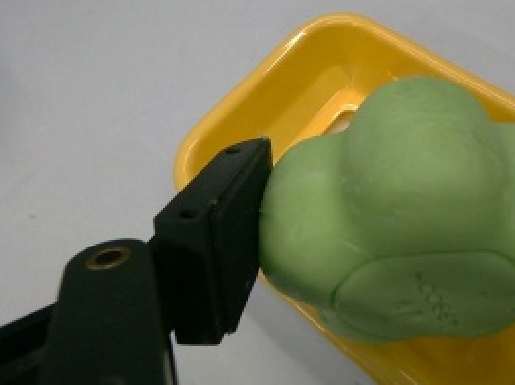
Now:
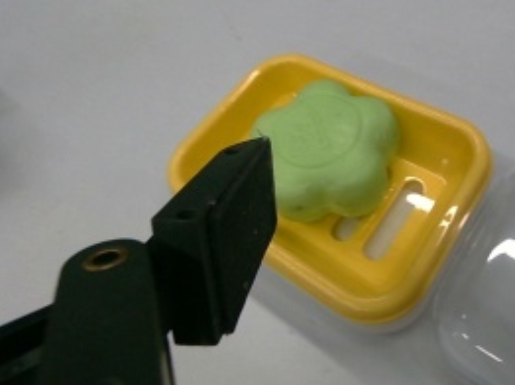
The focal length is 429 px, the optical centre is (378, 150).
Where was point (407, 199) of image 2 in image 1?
hidden
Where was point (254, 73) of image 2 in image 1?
[299, 35]
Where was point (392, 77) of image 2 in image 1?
[469, 54]
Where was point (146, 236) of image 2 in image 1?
[148, 236]
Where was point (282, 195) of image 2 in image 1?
[340, 225]
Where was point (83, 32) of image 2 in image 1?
out of view
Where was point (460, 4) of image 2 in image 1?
out of view
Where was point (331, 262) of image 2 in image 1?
hidden
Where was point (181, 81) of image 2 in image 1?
[196, 29]
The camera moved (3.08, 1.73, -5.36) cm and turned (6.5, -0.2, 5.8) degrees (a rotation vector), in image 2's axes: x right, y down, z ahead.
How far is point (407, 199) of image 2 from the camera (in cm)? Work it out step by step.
Match in image 1: hidden, so can't triangulate
Estimated depth ≈ 19.9 cm
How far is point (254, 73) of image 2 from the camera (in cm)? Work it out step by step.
Match in image 1: (299, 35)
Lens distortion: small
With the camera's turn undone = (299, 35) rotated by (-6.5, 0.2, -5.8) degrees = (294, 94)
Parallax in x = 294 - 254 = 40 px
Pixels from centre = 294 - 378 = -84 px
Depth = (focal length · move right - pixels from centre · move ahead) / parallax = (429 · 3.08 - (-84) · (-5.36)) / 40 = (1321.32 - 450.24) / 40 = 871.08 / 40 = 21.8 cm
